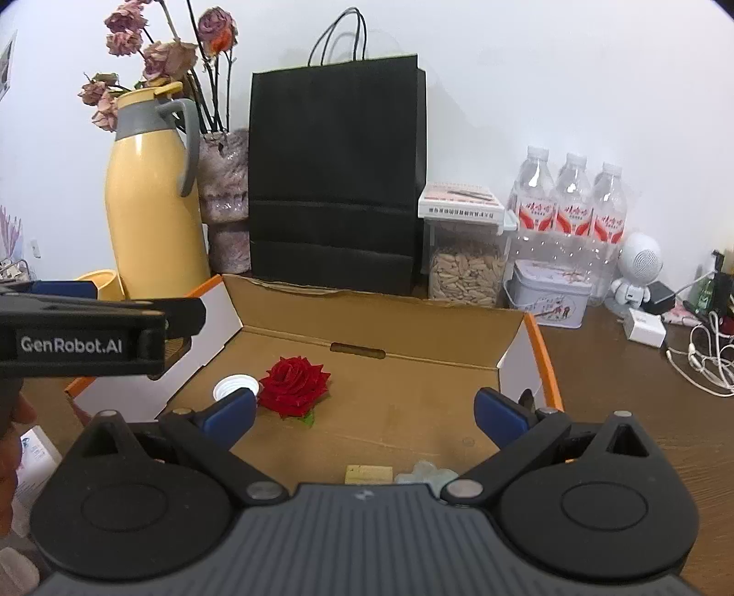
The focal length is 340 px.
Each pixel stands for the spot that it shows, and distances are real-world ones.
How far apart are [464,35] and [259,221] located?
428 millimetres

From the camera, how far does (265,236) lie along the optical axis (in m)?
0.494

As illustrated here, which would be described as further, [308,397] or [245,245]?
[245,245]

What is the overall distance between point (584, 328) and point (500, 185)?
24.4 cm

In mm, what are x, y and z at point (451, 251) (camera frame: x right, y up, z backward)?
(108, 71, -420)

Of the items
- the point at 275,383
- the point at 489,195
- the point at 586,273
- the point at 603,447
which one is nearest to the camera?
the point at 603,447

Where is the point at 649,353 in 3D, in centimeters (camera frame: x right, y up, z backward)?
(37.8, -6.2, -33.7)

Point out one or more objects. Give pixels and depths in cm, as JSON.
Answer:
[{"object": "red rose", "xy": [294, 384], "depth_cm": 26.8}, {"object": "yellow block", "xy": [368, 473], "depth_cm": 21.8}, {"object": "counter", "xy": [610, 380], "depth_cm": 30.0}, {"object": "cardboard box", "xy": [367, 316], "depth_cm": 33.4}, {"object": "black paper bag", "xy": [337, 179], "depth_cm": 42.7}]

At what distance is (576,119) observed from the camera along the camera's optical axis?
386 mm

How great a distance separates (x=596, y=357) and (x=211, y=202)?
0.574 m

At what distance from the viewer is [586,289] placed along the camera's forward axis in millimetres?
376

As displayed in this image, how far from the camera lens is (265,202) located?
1.548 ft

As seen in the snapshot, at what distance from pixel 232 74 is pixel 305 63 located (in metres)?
0.148

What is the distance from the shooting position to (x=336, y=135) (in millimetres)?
402

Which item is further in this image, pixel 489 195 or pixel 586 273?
pixel 586 273

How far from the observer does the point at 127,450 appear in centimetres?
6.0

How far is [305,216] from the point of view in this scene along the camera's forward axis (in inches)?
18.22

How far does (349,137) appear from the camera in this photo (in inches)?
15.67
